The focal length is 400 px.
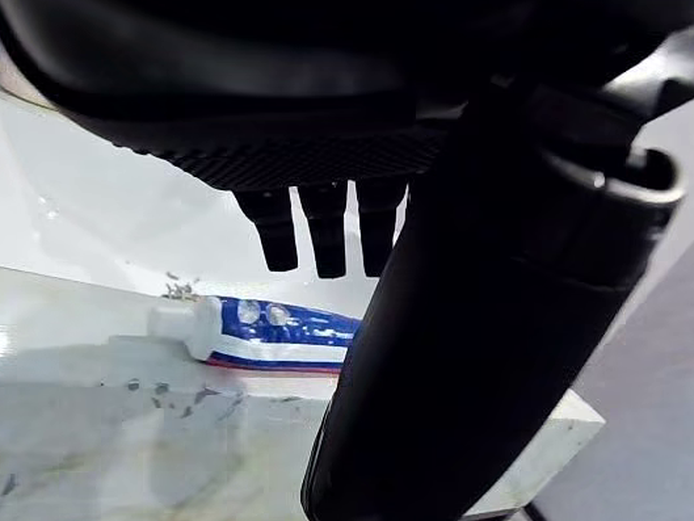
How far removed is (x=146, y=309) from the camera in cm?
22.2

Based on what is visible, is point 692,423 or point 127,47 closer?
point 127,47

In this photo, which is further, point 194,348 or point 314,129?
point 194,348

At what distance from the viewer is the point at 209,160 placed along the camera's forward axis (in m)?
0.072

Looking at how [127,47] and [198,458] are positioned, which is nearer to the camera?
[127,47]

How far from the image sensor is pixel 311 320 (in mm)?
257

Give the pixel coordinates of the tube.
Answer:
[266, 332]

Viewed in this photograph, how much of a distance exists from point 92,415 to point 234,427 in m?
0.069

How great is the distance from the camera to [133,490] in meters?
0.221

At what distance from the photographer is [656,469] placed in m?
1.211

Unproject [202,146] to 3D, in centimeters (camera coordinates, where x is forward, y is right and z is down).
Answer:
(6.7, -2.3, -1.8)

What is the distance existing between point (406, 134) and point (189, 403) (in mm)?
193

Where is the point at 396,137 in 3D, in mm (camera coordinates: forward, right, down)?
(65, 8, -20)

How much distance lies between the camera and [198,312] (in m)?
0.218

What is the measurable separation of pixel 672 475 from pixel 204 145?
171.9cm

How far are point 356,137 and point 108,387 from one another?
0.603 feet

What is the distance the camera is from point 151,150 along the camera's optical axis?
0.067 meters

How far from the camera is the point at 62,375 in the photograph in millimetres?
178
